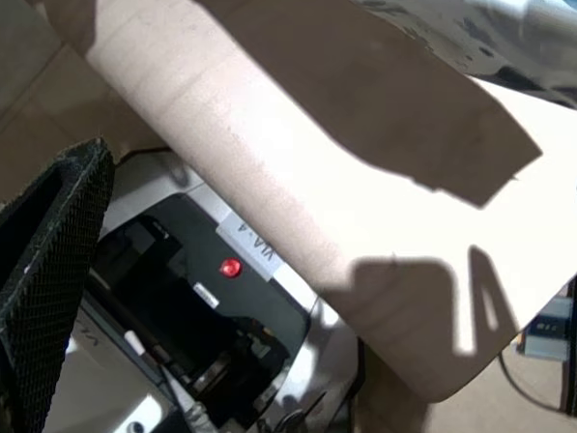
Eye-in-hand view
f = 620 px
Point (492,394) is at a depth of 102 cm.
Point (362,264) is at a depth of 32 cm.
The distance of point (357,60) from point (207,212) is about 59 cm.
